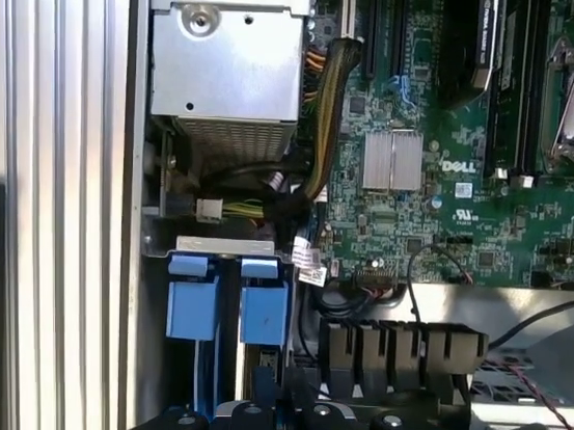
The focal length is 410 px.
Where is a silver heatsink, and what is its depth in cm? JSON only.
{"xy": [391, 153], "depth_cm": 31.1}
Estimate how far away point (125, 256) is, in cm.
17.4
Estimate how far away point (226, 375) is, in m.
0.232
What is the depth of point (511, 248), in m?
0.322
